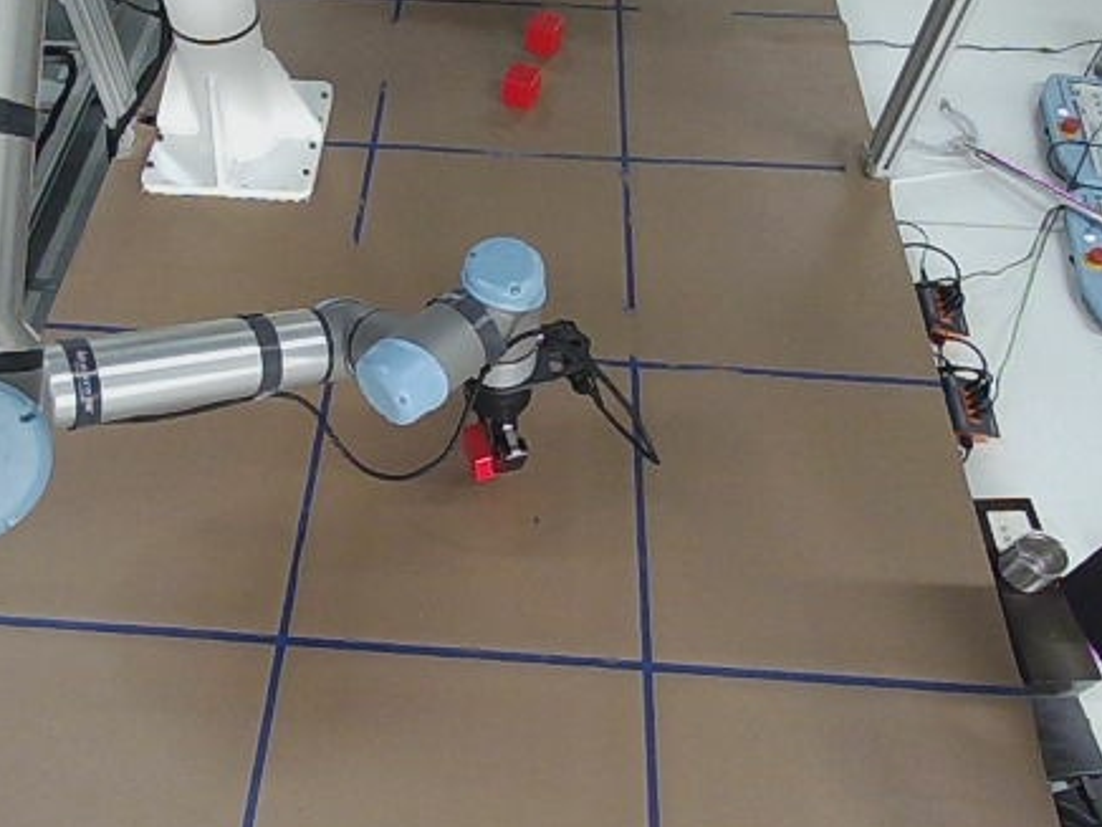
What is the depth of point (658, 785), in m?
0.939
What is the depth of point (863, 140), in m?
1.470
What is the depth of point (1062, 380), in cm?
135.1
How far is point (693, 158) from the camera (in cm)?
147.1
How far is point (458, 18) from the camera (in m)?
1.685
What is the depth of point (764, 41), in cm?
163.9
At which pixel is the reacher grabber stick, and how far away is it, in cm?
(971, 142), 164.8 cm
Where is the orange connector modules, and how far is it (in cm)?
(966, 390), 128.9 cm
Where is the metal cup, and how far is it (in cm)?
(1027, 565), 108.4 cm
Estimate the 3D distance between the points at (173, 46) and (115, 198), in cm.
24.1
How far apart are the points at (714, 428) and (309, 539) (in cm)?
52.1
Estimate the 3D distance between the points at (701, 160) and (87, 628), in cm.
109.6
